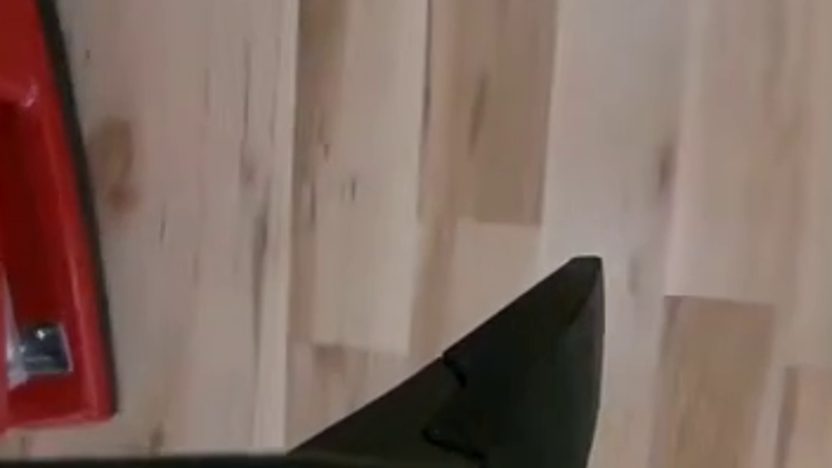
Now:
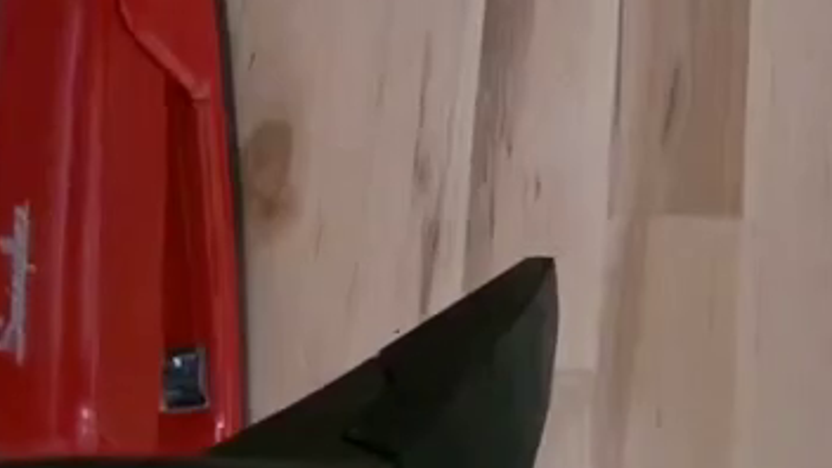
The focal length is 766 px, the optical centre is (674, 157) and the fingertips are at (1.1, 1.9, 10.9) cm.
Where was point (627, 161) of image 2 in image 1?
[436, 167]
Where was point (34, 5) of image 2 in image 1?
out of view
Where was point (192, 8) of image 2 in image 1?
[10, 21]
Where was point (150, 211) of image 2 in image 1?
out of view
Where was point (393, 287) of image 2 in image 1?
[230, 275]
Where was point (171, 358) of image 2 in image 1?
[32, 331]
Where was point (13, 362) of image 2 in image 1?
out of view
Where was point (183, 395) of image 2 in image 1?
[49, 361]
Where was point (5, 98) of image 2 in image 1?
out of view
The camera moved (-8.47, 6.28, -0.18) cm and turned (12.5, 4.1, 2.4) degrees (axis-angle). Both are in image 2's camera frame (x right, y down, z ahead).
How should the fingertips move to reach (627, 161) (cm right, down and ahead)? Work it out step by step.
Same point in image 1: (436, 167)
Lens distortion: small
Corrected for the turn = (436, 167) rotated by (-12.5, -4.1, -2.4) degrees = (371, 352)
Shift in x = 371 - 627 = -256 px
Pixels from centre = 371 - 674 = -303 px
Depth = (focal length × move right - pixels from centre × move ahead) / shift = (766 × (-8.47) - (-303) × (-0.18)) / (-256) = (-6488.02 - 54.54) / (-256) = -6542.56 / (-256) = 25.6 cm
Right of the camera = (x - centre x) × depth / focal length = (627 - 674) × 25.6 / 766 = -1.6 cm
Down from the camera = (y - centre y) × depth / focal length = (161 - 157) × 25.6 / 766 = 0.1 cm
From the fingertips = (right, down, depth) - fingertips = (-1.6, 0.1, 25.6) - (1.1, 1.9, 10.9) = (-2.7, -1.8, 14.7) cm
Would closing now pinch that exact spot? no
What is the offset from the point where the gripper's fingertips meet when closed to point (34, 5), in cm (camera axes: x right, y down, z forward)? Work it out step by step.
Same point in image 1: out of view, so can't triangulate
Depth by eye ≈ 20.1 cm
Right of the camera ≈ -17.1 cm
Down from the camera ≈ -4.0 cm
From the fingertips = (right, down, depth) - fingertips = (-17.1, -4.0, 20.1) - (1.1, 1.9, 10.9) = (-18.2, -5.9, 9.2) cm
Would closing now pinch that exact spot? no
